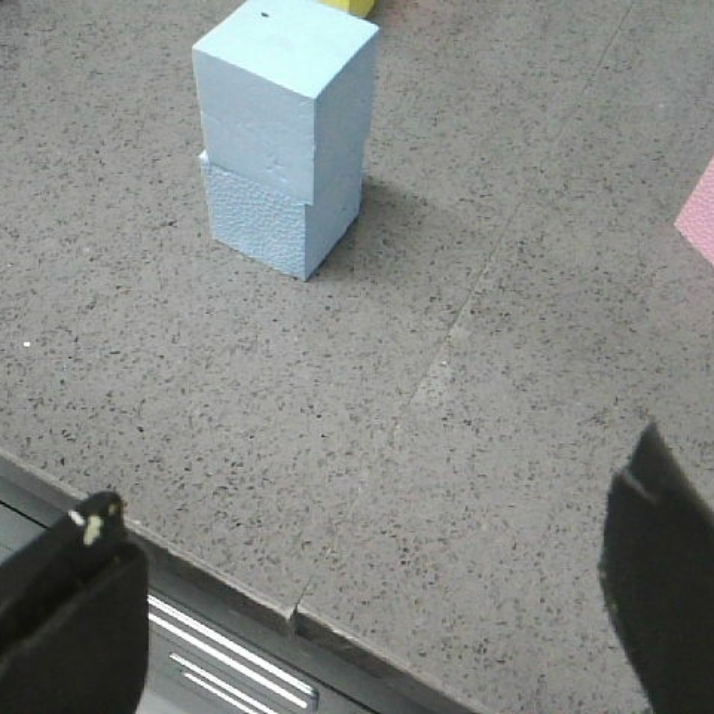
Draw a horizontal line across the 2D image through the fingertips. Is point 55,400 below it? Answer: No.
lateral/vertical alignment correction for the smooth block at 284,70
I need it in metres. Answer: Left: 0.033 metres; up: 0.068 metres.
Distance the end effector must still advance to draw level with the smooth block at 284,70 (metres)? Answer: Approximately 0.222 metres.
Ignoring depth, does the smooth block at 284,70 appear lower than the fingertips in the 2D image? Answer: No.
